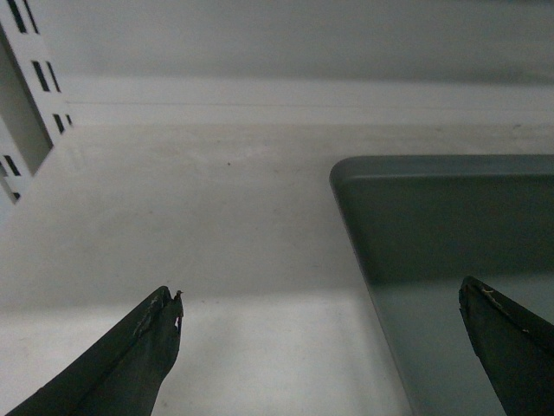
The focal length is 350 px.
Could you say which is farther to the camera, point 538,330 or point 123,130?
point 123,130

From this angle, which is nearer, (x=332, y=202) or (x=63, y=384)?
(x=63, y=384)

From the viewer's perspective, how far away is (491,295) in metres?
0.087

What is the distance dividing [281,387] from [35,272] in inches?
6.61

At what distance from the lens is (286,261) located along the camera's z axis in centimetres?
23.6

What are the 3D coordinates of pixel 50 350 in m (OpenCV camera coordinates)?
(-0.121, 0.072, 0.181)

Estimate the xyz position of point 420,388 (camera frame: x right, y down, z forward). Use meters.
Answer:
(0.068, 0.086, 0.170)

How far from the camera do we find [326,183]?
0.306 m

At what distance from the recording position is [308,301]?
0.213m

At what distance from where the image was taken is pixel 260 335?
19.4 cm

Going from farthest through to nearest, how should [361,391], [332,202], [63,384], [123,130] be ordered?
[123,130]
[332,202]
[361,391]
[63,384]

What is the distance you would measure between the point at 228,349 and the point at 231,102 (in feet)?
0.832

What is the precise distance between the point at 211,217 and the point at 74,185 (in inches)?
4.71

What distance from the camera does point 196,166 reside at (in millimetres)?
312

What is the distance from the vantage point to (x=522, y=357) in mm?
77

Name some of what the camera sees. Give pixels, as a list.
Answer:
- tray [433,217]

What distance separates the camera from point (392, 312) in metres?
0.203

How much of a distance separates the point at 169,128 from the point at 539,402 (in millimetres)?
355
